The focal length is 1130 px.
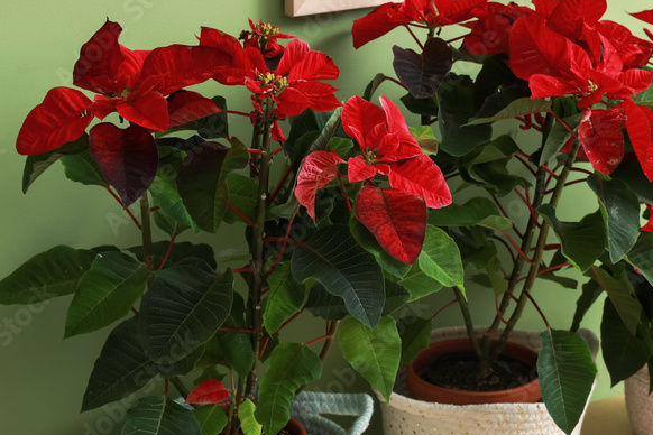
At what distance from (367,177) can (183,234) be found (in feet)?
1.36

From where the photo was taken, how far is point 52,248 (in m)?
1.12

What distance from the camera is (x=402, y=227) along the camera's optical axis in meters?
0.94

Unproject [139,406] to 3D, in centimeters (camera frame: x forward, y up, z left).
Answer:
(105, -17, 17)

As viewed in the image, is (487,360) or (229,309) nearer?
(229,309)

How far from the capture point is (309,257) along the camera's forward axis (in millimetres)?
1009

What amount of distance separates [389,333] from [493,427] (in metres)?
0.21

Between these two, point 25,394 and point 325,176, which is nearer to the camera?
point 325,176

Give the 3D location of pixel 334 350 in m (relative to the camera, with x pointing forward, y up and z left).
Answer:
(1.38, -0.16, -0.01)

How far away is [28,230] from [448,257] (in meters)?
0.44

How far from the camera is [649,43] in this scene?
123cm

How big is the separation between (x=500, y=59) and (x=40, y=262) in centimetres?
51

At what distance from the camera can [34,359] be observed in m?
1.22

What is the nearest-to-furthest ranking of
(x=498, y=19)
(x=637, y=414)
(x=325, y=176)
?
(x=325, y=176) < (x=498, y=19) < (x=637, y=414)

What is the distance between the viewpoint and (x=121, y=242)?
1233 mm

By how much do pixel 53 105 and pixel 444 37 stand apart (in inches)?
21.8

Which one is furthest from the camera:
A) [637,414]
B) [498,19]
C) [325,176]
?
[637,414]

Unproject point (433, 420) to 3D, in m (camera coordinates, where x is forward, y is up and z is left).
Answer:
(1.23, -0.22, -0.12)

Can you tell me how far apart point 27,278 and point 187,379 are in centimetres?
24

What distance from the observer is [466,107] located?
1181 millimetres

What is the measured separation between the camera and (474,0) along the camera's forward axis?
117 centimetres

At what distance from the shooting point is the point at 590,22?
3.67 feet
